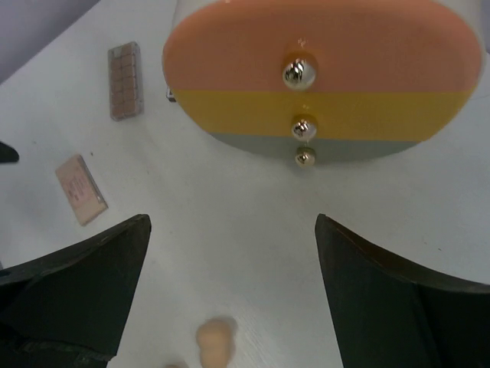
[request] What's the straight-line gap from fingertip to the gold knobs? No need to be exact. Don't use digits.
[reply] ninety-nine millimetres
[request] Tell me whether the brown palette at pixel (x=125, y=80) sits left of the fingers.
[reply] yes
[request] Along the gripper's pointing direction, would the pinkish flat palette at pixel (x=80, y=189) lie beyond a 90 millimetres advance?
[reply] yes
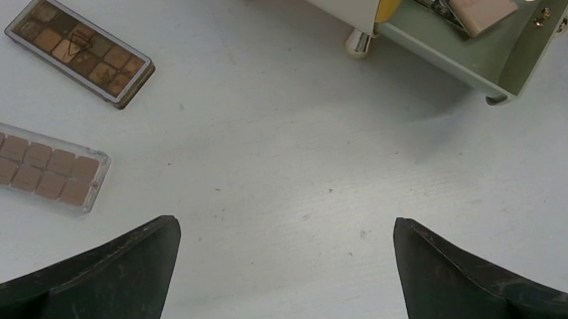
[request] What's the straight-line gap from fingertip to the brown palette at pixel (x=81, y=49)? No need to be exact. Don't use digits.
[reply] three hundred seven millimetres
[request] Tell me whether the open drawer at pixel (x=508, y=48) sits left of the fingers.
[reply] no
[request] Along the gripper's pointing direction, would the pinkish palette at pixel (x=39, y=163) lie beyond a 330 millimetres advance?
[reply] no
